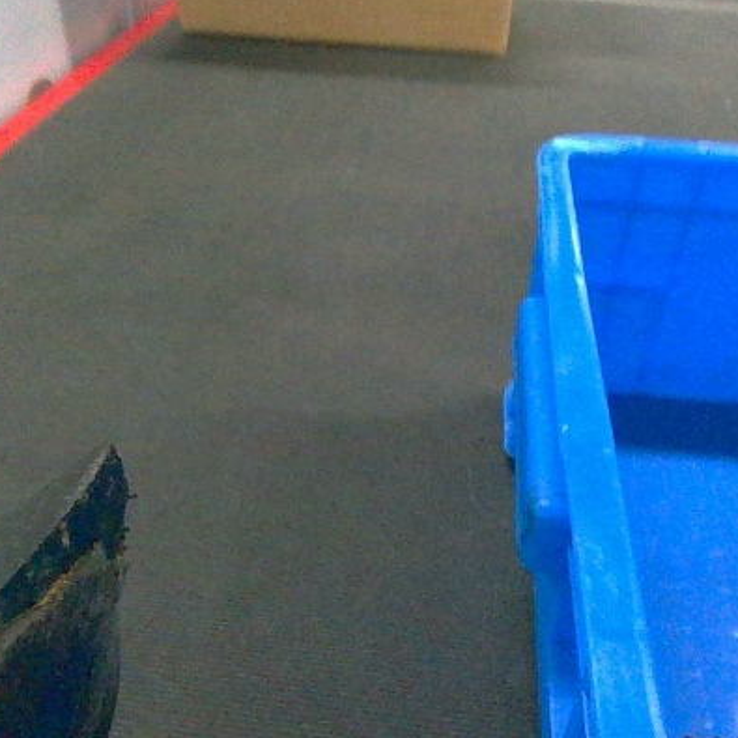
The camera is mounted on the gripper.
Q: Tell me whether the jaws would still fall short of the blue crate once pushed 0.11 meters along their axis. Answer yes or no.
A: yes
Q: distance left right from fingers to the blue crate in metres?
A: right 0.181 meters
